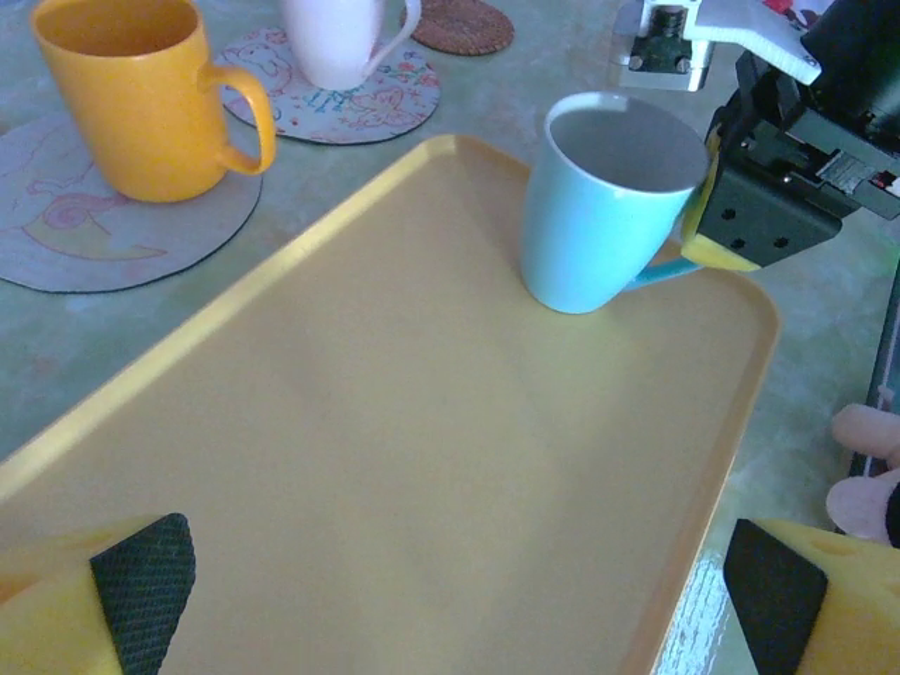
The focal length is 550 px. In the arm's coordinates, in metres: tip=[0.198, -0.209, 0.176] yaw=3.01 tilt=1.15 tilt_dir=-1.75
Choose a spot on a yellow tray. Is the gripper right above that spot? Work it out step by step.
Yellow tray: pixel (432, 474)
Where the gripper would land: (412, 641)
Offset right in the image ≈ 0.006 m
Offset up in the image ≈ 0.072 m
Image right, in the arm's axes = (cos(yaw), sin(yaw)) = (cos(3.01), sin(3.01)) = (-0.991, 0.131)
Image up, in the arm's axes = (-sin(yaw), cos(yaw)) = (-0.131, -0.991)
Move = offset right · image right + offset up · image up = 0.006 · (-0.991, 0.131) + 0.072 · (-0.131, -0.991) = (-0.015, -0.071) m
Goal = tip + move = (0.198, -0.209) + (-0.015, -0.071) = (0.183, -0.280) m
Length of the move = √((-0.015)² + (-0.071)²) = 0.073 m
Lined up (within 0.02 m)? 0.073 ≥ 0.02, so no
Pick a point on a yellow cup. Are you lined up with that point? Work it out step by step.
Yellow cup: pixel (135, 76)
Where the gripper would land: (412, 641)
Offset right in the image ≈ -0.157 m
Offset up in the image ≈ 0.230 m
Image right, in the arm's axes = (cos(yaw), sin(yaw)) = (cos(3.01), sin(3.01)) = (-0.991, 0.131)
Image up, in the arm's axes = (-sin(yaw), cos(yaw)) = (-0.131, -0.991)
Move = offset right · image right + offset up · image up = -0.157 · (-0.991, 0.131) + 0.230 · (-0.131, -0.991) = (0.125, -0.248) m
Goal = tip + move = (0.198, -0.209) + (0.125, -0.248) = (0.323, -0.457) m
Length of the move = √(0.125² + (-0.248)²) = 0.278 m
Lined up (within 0.02 m)? 0.278 ≥ 0.02, so no
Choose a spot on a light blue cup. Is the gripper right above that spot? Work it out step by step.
Light blue cup: pixel (620, 165)
Where the gripper would land: (412, 641)
Offset right in the image ≈ 0.098 m
Offset up in the image ≈ 0.227 m
Image right, in the arm's axes = (cos(yaw), sin(yaw)) = (cos(3.01), sin(3.01)) = (-0.991, 0.131)
Image up, in the arm's axes = (-sin(yaw), cos(yaw)) = (-0.131, -0.991)
Move = offset right · image right + offset up · image up = 0.098 · (-0.991, 0.131) + 0.227 · (-0.131, -0.991) = (-0.127, -0.212) m
Goal = tip + move = (0.198, -0.209) + (-0.127, -0.212) = (0.071, -0.421) m
Length of the move = √((-0.127)² + (-0.212)²) = 0.247 m
Lined up (within 0.02 m)? 0.247 ≥ 0.02, so no
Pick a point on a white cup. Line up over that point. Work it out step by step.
White cup: pixel (332, 34)
Where the gripper would land: (412, 641)
Offset right in the image ≈ -0.082 m
Offset up in the image ≈ 0.374 m
Image right, in the arm's axes = (cos(yaw), sin(yaw)) = (cos(3.01), sin(3.01)) = (-0.991, 0.131)
Image up, in the arm's axes = (-sin(yaw), cos(yaw)) = (-0.131, -0.991)
Move = offset right · image right + offset up · image up = -0.082 · (-0.991, 0.131) + 0.374 · (-0.131, -0.991) = (0.032, -0.381) m
Goal = tip + move = (0.198, -0.209) + (0.032, -0.381) = (0.230, -0.590) m
Length of the move = √(0.032² + (-0.381)²) = 0.382 m
Already lined up (within 0.02 m)? 0.382 ≥ 0.02, so no
